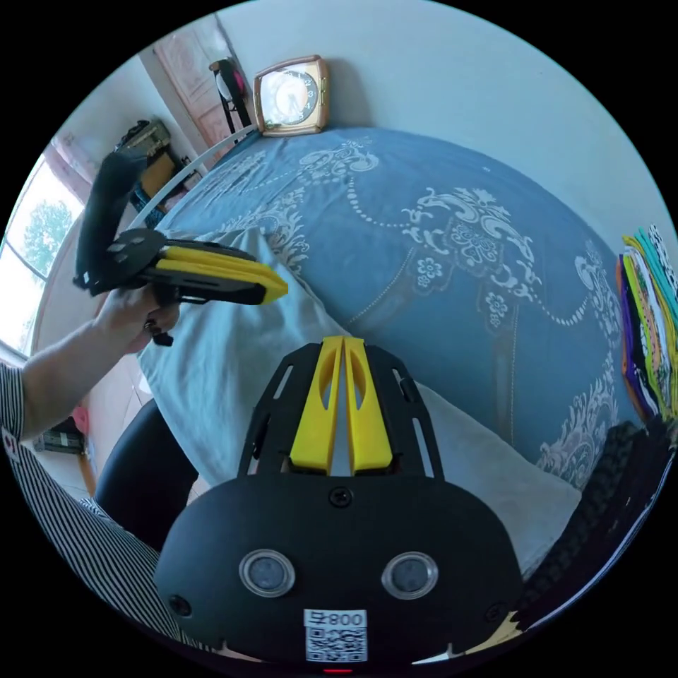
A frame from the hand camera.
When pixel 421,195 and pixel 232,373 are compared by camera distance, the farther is pixel 421,195.
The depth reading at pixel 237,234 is 17.3 inches.
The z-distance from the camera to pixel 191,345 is 14.1 inches.
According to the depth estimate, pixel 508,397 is 10.6 inches from the camera.
